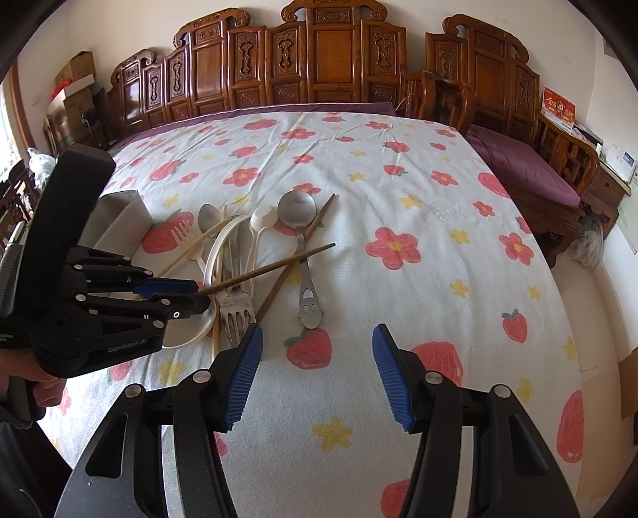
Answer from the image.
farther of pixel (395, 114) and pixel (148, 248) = Pixel (395, 114)
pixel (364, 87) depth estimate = 0.93 m
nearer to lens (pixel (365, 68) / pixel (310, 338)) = Pixel (310, 338)
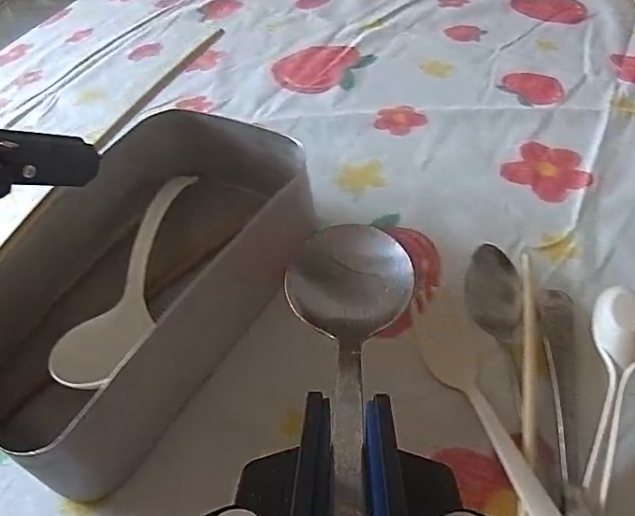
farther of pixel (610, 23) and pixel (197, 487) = Pixel (610, 23)
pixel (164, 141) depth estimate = 0.34 m
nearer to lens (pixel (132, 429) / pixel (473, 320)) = Pixel (132, 429)
